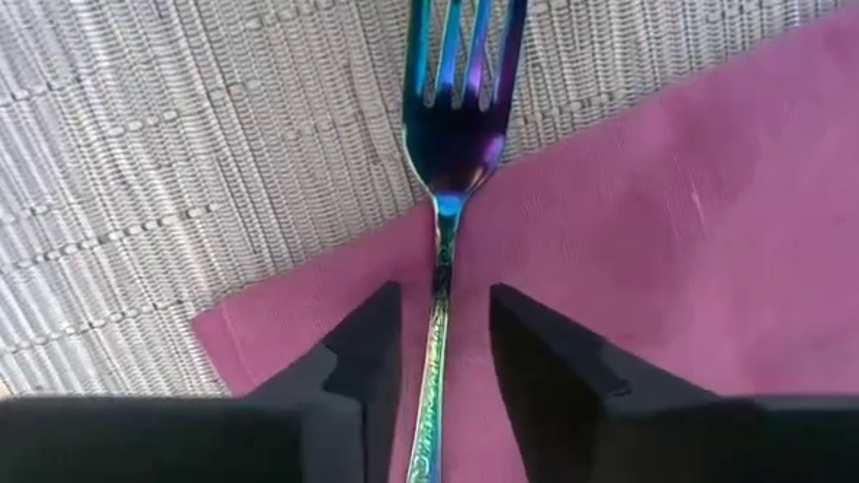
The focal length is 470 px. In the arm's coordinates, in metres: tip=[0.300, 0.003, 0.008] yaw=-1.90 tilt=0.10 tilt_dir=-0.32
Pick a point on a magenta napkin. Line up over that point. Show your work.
Magenta napkin: pixel (678, 226)
Going straight down, the gripper lands at: (451, 296)
Error right in the picture ~ 0.061 m
Error up in the picture ~ 0.014 m
Picture right, in the arm's axes = (cos(yaw), sin(yaw)) = (cos(-1.90), sin(-1.90)) = (-0.323, -0.946)
Picture up, in the arm's axes = (-sin(yaw), cos(yaw)) = (0.946, -0.323)
Move = error right * picture right + error up * picture up = 0.061 * (-0.323, -0.946) + 0.014 * (0.946, -0.323) = (-0.006, -0.062) m
Target = tip + move = (0.300, 0.003) + (-0.006, -0.062) = (0.294, -0.059) m
Length of the move = sqrt((-0.006)**2 + (-0.062)**2) = 0.062 m
Lined up before moving (within 0.02 m)? 0.062 >= 0.02, so no
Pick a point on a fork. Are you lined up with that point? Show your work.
Fork: pixel (453, 135)
Going straight down, the gripper lands at: (451, 296)
Error right in the picture ~ -0.001 m
Error up in the picture ~ 0.039 m
Picture right, in the arm's axes = (cos(yaw), sin(yaw)) = (cos(-1.90), sin(-1.90)) = (-0.323, -0.946)
Picture up, in the arm's axes = (-sin(yaw), cos(yaw)) = (0.946, -0.323)
Move = error right * picture right + error up * picture up = -0.001 * (-0.323, -0.946) + 0.039 * (0.946, -0.323) = (0.037, -0.012) m
Target = tip + move = (0.300, 0.003) + (0.037, -0.012) = (0.337, -0.009) m
Length of the move = sqrt(0.037**2 + (-0.012)**2) = 0.039 m
Lined up (within 0.02 m)? 0.039 >= 0.02, so no
